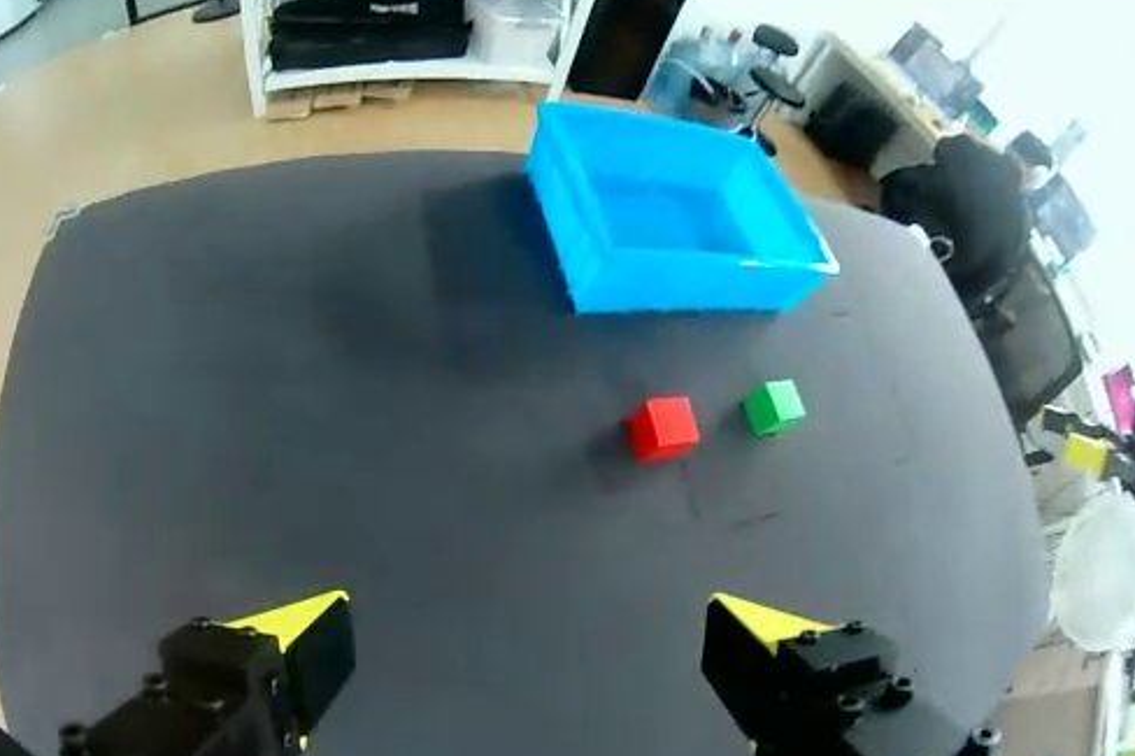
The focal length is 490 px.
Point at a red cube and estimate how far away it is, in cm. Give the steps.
Pixel: (661, 429)
Edge pixels: (653, 398), (672, 456)
Apparent size = √((672 - 653)² + (456 - 398)²) = 61 px
Real size ≈ 3.7 cm
Depth = focal length × real size / apparent size = 490 × 3.7 / 61 = 29.7 cm
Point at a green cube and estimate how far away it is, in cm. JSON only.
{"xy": [775, 405], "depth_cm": 30.8}
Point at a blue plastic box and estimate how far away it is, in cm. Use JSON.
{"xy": [673, 215], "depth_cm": 39.8}
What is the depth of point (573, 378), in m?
0.314
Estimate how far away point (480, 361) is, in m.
0.304
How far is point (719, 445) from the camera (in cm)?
31.9
